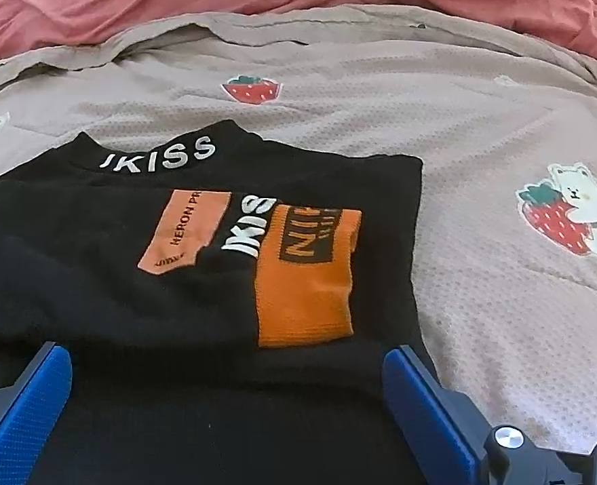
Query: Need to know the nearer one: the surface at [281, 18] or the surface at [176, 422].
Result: surface at [176, 422]
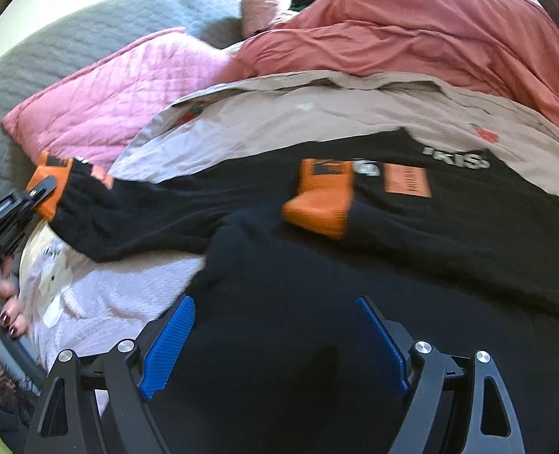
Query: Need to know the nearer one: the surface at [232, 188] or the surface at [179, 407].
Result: surface at [179, 407]
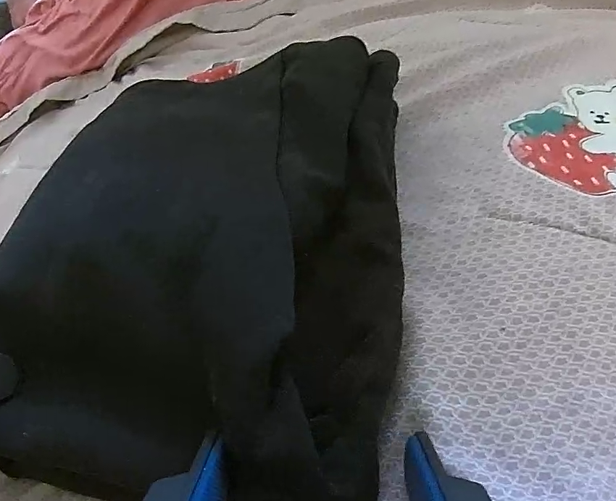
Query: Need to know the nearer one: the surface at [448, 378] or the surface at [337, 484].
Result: surface at [337, 484]
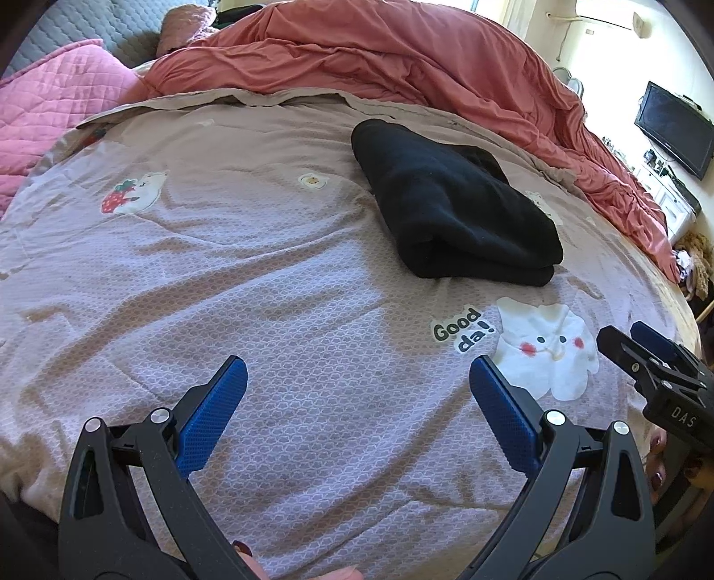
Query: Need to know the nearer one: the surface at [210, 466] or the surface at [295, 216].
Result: surface at [210, 466]
